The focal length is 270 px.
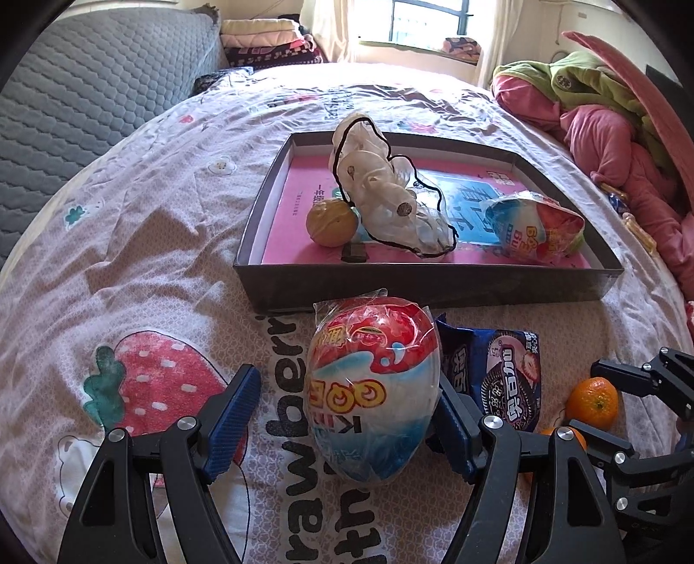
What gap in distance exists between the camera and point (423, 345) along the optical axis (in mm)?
83

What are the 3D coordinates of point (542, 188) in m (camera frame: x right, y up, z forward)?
(0.242, 0.132, 0.238)

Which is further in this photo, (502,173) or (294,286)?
(502,173)

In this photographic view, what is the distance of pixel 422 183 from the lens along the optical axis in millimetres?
181

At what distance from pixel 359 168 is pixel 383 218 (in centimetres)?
3.2

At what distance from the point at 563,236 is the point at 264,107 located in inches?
20.50

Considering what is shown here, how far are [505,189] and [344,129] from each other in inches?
8.67

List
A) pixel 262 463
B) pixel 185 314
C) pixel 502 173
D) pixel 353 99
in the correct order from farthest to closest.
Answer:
pixel 353 99 > pixel 502 173 > pixel 185 314 > pixel 262 463

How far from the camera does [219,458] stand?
0.220 feet

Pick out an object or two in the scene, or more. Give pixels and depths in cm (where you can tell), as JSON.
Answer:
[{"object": "yellow ball", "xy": [332, 221], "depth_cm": 16.3}, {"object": "dark shallow box", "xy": [425, 286], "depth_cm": 13.9}, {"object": "white scrunchie", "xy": [386, 191], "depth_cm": 13.9}, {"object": "grey quilted headboard", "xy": [65, 109]}]

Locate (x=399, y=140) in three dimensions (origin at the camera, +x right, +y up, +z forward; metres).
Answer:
(0.068, 0.188, 0.276)

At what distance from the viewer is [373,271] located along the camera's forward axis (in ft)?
0.425

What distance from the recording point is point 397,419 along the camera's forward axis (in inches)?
2.95

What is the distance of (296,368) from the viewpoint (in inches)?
5.00

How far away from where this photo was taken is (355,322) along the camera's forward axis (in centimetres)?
8.8

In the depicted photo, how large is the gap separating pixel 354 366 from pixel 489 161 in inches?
13.46

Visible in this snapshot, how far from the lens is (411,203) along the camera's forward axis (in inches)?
5.66

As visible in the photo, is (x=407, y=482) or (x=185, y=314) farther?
(x=185, y=314)
